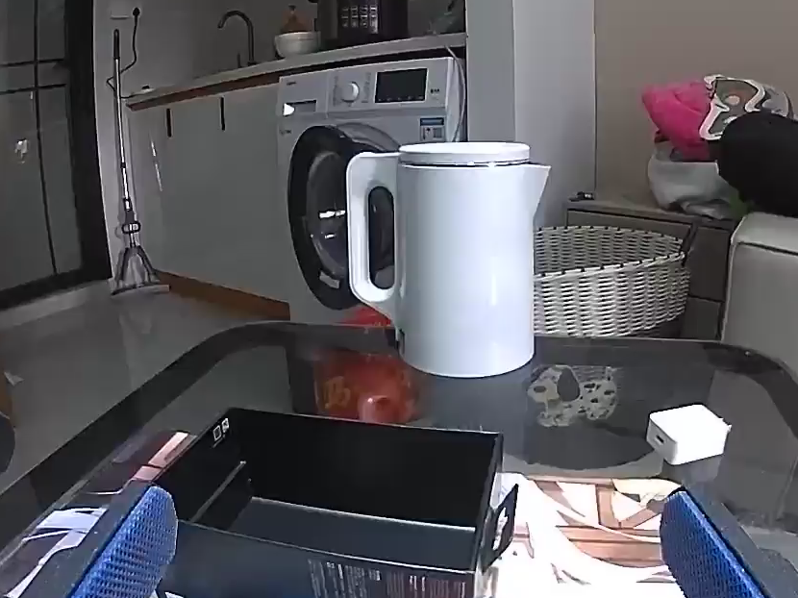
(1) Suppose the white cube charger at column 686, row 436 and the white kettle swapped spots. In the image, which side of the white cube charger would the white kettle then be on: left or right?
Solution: Right
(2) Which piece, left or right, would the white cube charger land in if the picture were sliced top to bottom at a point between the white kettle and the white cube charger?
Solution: Right
